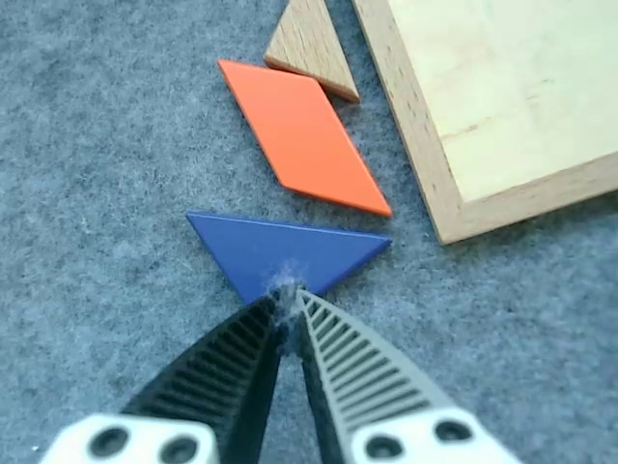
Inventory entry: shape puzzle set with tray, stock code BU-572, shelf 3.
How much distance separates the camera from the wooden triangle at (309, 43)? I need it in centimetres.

13.7

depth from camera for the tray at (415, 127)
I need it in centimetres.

13.0

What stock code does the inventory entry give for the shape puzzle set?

The stock code given is BU-572.

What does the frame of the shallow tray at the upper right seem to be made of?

It seems to be made of light-coloured wood.

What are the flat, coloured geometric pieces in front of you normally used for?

Making shapes in a puzzle

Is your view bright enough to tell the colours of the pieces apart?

Yes, the lighting is bright enough to tell the colours apart easily.

